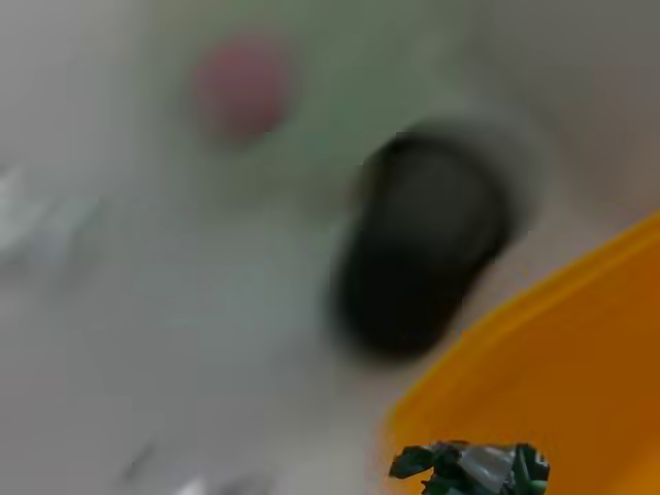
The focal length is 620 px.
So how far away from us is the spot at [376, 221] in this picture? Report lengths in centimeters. About 31.6 cm from the camera.
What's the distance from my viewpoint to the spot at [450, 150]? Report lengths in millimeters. Approximately 336 mm.
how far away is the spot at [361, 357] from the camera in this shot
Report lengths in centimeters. 36.0 cm from the camera.
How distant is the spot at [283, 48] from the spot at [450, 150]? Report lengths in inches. ~5.6 in
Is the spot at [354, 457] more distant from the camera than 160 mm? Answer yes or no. yes
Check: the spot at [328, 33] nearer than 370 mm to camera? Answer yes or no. no
